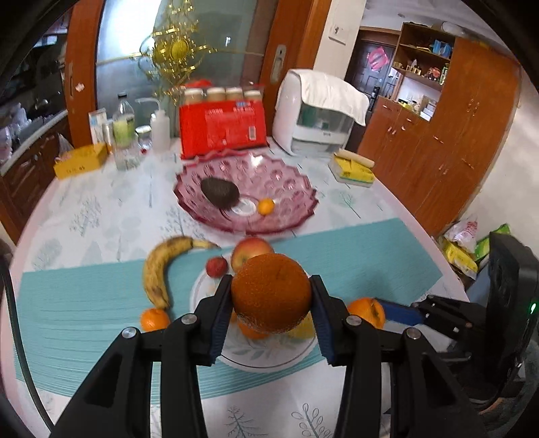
[request] Measure the width of the rough brown-orange fruit at (270, 286) from the image.
[reply] The rough brown-orange fruit at (270, 286) has a width of 1.6 inches.
[request] Now find how far the banana at (172, 247) is from the white appliance at (306, 129).
[reply] A string stretched from the white appliance at (306, 129) to the banana at (172, 247) would measure 20.1 inches.
[request] How far back from the lens is the white appliance?
[reply] The camera is separated from the white appliance by 22.9 inches.
[request] Which one is more in the foreground, the banana at (172, 247) or the rough brown-orange fruit at (270, 286)?
[reply] Depth-wise, of the banana at (172, 247) and the rough brown-orange fruit at (270, 286), the nearer is the rough brown-orange fruit.
